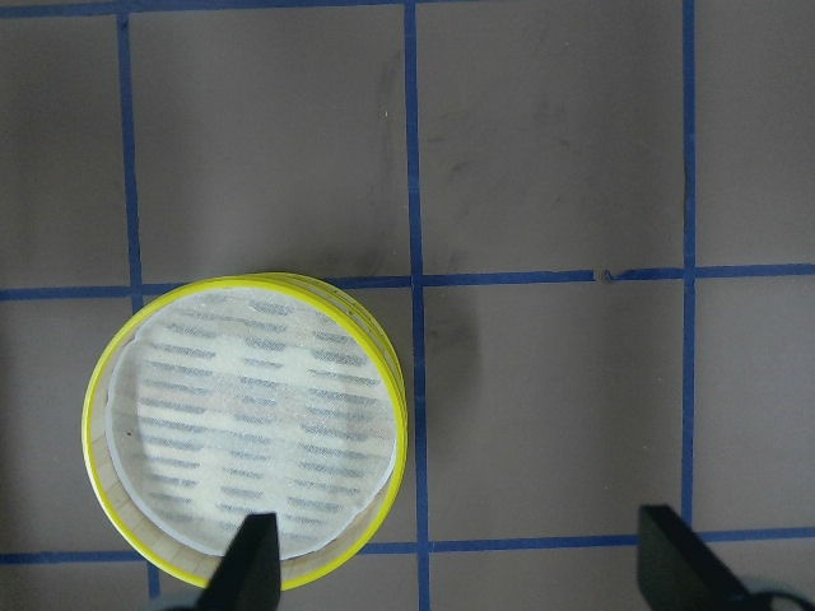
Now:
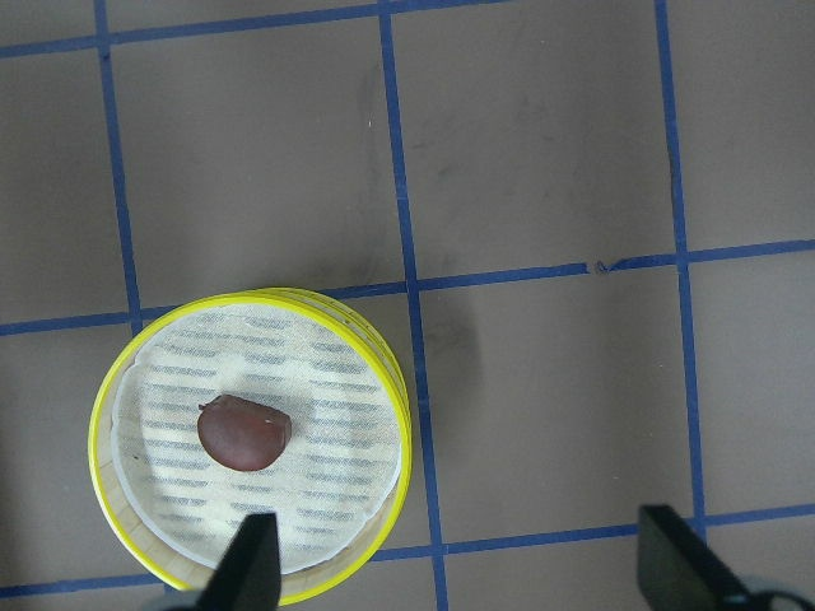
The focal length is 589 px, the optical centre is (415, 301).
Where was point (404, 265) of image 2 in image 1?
[410, 259]
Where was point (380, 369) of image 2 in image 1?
[380, 363]
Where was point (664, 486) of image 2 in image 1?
[653, 499]
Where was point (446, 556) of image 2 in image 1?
[431, 554]
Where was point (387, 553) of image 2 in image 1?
[372, 546]
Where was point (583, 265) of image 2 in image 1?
[591, 272]
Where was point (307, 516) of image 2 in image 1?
[297, 505]
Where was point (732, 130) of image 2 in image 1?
[750, 148]
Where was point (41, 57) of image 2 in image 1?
[58, 22]
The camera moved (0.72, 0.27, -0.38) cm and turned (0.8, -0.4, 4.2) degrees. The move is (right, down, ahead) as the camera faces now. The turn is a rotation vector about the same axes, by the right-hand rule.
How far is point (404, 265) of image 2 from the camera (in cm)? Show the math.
Same point in image 1: (410, 259)
Lens distortion: small
Corrected for the turn = (410, 259) rotated by (-0.8, 0.4, -4.2) degrees = (411, 268)
Disparity in x = 411 - 404 = 7 px, too small to triangulate
Depth: about 51.9 cm
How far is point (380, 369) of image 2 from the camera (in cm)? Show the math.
Same point in image 1: (380, 363)
Lens distortion: small
Corrected for the turn = (380, 363) rotated by (-0.8, 0.4, -4.2) degrees = (389, 374)
Disparity in x = 389 - 380 = 9 px, too small to triangulate
Depth: about 40.3 cm
